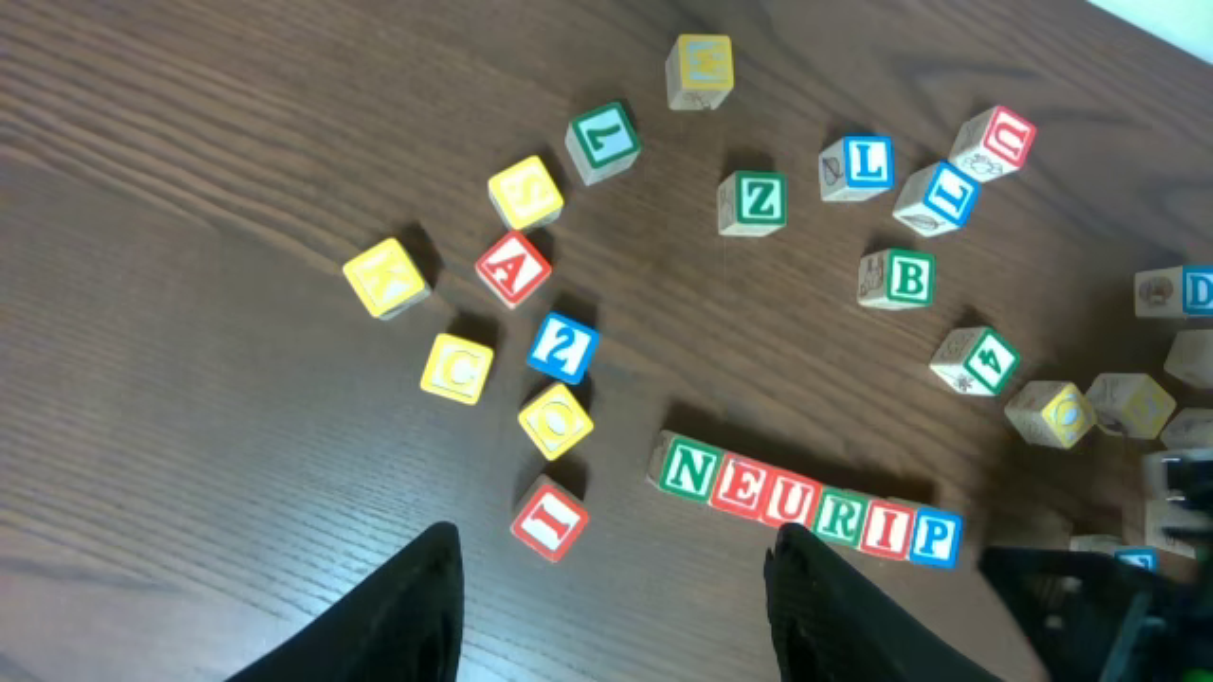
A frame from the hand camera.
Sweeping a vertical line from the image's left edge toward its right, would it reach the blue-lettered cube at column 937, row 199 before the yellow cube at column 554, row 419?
No
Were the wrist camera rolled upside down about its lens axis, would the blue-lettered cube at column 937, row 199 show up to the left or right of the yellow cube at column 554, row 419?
Left
